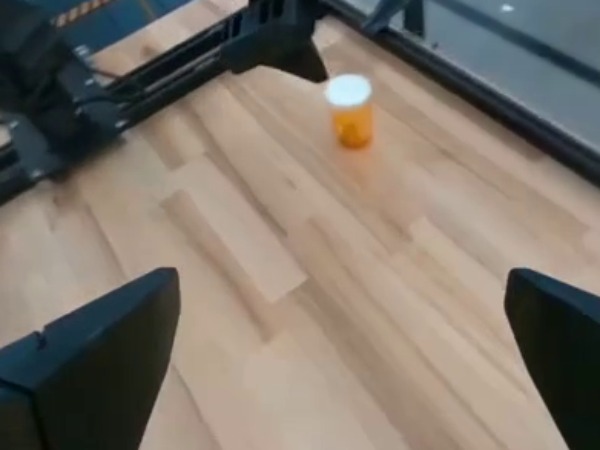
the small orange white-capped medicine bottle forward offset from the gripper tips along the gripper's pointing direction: 15.7 inches
